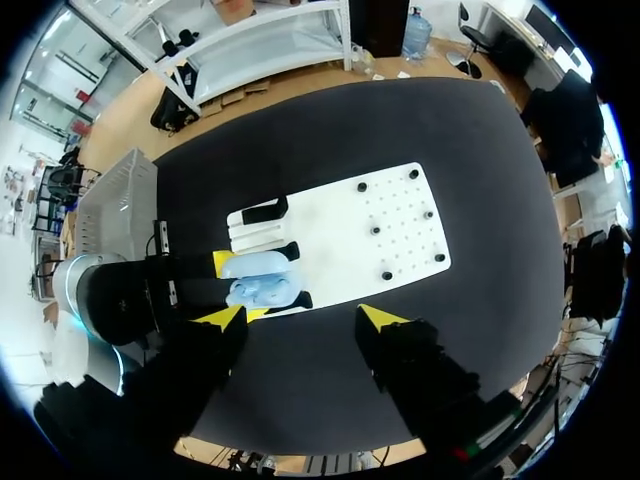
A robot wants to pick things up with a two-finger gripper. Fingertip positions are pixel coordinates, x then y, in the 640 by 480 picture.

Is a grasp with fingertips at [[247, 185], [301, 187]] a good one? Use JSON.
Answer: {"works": false, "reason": "misses"}

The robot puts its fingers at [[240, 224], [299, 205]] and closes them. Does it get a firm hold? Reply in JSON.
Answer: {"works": true}

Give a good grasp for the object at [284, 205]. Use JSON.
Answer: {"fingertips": [[266, 200], [271, 229]]}

